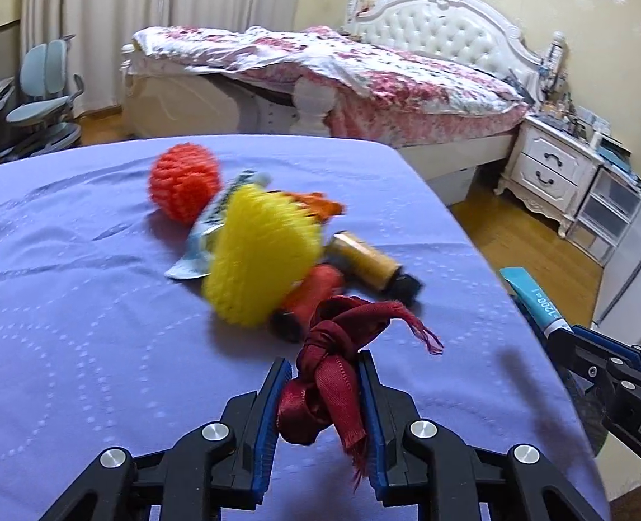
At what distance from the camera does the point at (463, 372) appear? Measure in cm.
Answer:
Around 18.8 centimeters
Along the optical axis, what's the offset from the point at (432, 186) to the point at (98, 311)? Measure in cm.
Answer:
Around -120.7 centimeters
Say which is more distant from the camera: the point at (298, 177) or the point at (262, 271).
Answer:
The point at (298, 177)
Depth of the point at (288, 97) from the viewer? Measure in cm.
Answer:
Around 70.8 centimeters
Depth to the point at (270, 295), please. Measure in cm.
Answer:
Around 18.3 centimeters
